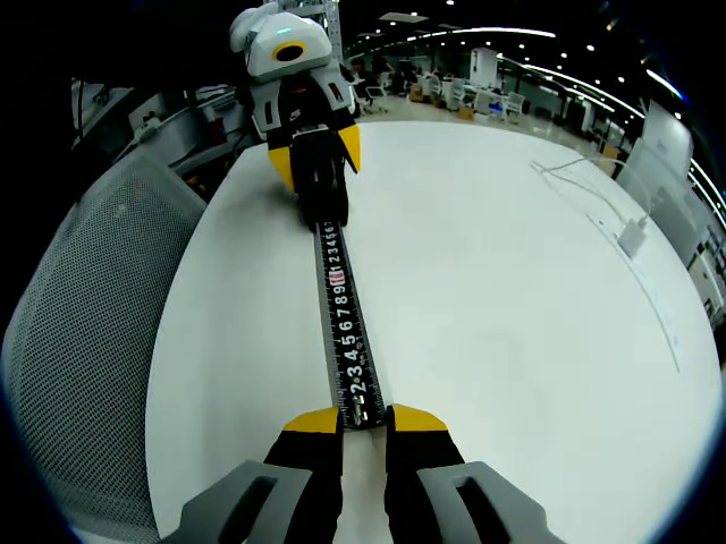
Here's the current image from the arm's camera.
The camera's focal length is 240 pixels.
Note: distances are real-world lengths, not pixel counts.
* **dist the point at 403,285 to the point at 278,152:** 17.9 cm
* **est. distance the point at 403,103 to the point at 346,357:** 471.1 cm
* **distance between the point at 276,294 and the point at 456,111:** 442.8 cm
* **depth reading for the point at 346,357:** 13.6 cm
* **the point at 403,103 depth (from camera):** 333.9 cm
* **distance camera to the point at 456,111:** 301.4 cm
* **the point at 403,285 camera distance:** 17.6 cm
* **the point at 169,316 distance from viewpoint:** 17.1 cm
